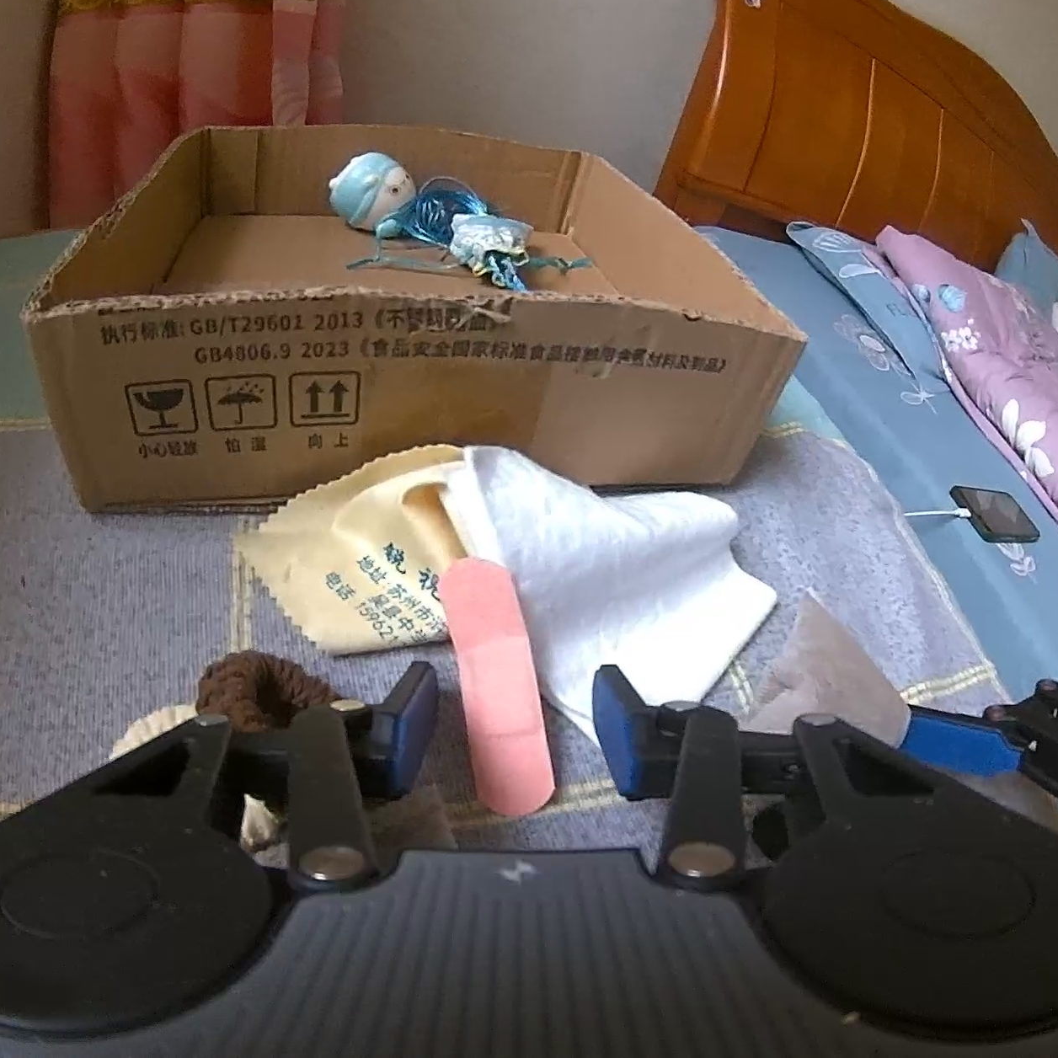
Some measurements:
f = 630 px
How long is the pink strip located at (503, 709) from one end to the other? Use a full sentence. The maximum extent of the pink strip located at (503, 709) is roughly 2.6 inches.
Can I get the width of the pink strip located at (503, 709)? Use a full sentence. Edge to edge, the pink strip located at (503, 709) spans 0.8 inches.
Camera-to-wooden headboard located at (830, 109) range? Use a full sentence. The distance between the camera and the wooden headboard located at (830, 109) comes out to 33.3 inches.
